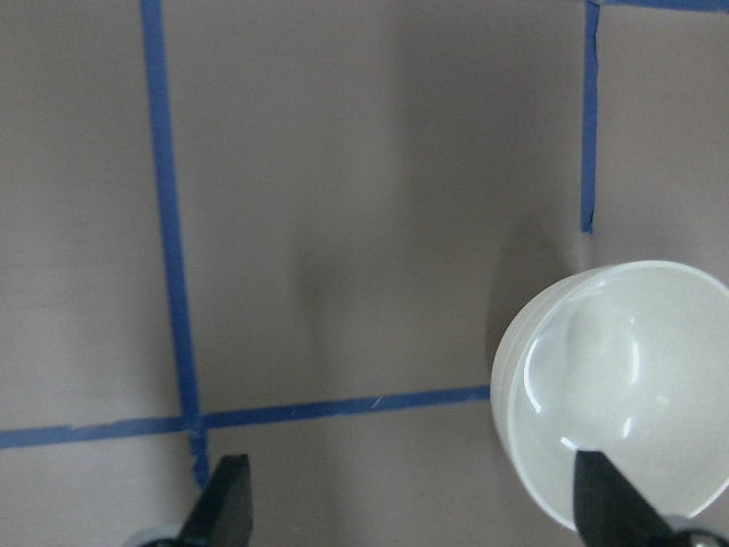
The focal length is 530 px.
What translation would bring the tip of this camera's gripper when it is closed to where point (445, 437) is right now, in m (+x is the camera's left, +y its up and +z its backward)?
(-0.038, -0.046, -0.178)

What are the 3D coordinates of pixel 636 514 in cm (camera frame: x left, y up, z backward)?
(-5.7, -5.1, -11.2)

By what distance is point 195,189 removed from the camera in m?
0.289

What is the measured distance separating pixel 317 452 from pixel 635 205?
25.7cm

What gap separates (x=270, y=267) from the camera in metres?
0.302

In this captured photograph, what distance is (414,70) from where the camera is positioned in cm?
30.4

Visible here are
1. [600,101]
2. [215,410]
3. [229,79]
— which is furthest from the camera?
[600,101]

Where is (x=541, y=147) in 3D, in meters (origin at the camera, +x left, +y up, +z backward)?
(-0.107, 0.079, -0.326)

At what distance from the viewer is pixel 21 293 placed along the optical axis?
27.9 cm

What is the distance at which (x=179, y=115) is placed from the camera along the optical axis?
282 millimetres

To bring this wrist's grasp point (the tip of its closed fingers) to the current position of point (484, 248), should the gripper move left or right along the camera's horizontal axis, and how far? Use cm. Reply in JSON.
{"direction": "right", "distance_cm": 6.0}

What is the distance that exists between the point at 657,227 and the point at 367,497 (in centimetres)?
25.9

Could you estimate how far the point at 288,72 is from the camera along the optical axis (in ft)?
0.953

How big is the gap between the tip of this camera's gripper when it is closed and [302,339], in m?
0.161

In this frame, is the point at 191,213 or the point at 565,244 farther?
the point at 565,244

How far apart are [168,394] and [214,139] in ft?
0.478

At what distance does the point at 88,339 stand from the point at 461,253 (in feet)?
0.719

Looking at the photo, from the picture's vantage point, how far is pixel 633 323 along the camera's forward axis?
0.339 m

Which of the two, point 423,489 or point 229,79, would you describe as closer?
point 229,79

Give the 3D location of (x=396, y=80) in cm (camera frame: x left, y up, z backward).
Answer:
(-1.7, 11.2, -30.3)

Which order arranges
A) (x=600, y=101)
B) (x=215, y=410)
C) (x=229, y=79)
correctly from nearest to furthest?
1. (x=229, y=79)
2. (x=215, y=410)
3. (x=600, y=101)

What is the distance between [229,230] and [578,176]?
0.710 ft

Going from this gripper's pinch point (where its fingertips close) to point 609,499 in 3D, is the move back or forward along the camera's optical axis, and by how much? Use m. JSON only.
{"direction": "back", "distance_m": 0.038}

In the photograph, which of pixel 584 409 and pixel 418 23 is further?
pixel 584 409

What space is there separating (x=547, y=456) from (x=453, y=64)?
24.0 centimetres

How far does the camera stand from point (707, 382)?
325 mm

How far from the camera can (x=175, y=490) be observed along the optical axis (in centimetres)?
31.0
